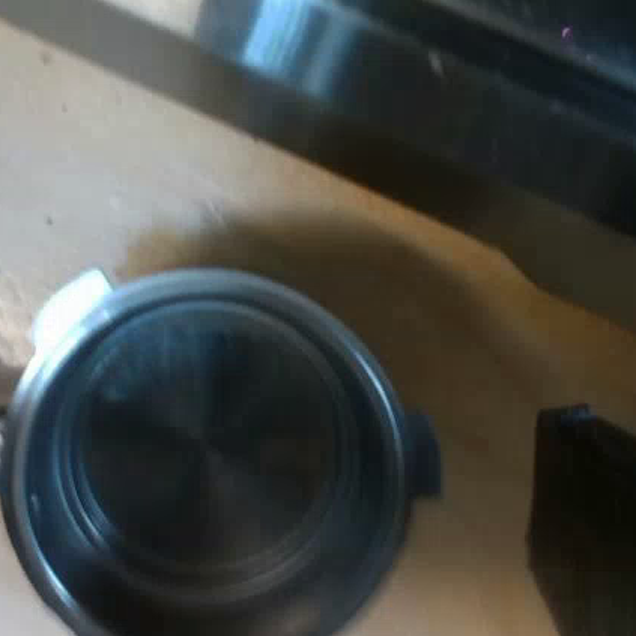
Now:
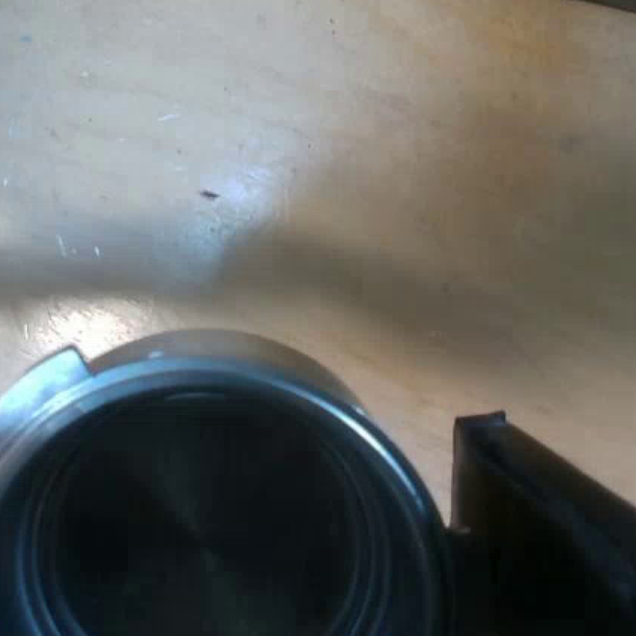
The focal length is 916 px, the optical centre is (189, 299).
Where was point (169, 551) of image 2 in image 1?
moved
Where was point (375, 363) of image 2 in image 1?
out of view
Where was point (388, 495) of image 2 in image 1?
on the gripper
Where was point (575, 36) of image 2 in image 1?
out of view
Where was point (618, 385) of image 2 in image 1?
out of view
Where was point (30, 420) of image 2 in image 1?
moved
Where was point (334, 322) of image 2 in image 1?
out of view
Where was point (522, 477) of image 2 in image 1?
on the gripper
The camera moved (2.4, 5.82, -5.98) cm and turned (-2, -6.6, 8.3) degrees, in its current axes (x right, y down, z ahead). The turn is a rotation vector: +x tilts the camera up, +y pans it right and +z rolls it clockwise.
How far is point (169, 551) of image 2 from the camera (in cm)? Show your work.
Match in image 1: it moved, so can't triangulate
Estimated depth ≈ 12.7 cm
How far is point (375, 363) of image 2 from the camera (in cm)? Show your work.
Match in image 1: out of view, so can't triangulate
Estimated depth ≈ 23.2 cm
